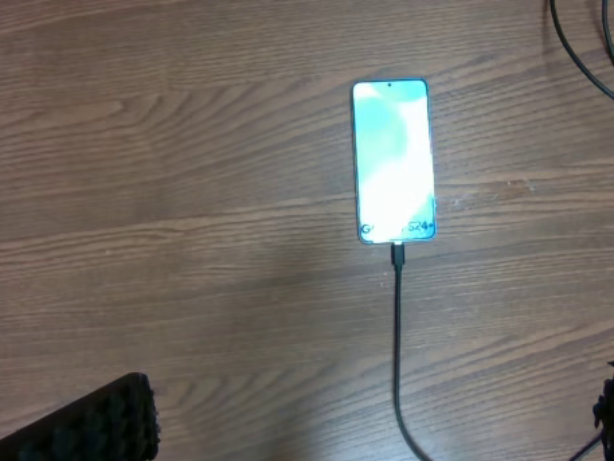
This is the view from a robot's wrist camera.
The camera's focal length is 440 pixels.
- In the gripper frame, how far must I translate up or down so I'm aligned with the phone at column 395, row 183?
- 6.3 centimeters down.
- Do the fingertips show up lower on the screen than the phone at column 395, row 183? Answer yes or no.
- Yes.
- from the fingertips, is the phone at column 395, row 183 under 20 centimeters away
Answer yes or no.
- No.
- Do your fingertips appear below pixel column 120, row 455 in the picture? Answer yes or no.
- No.
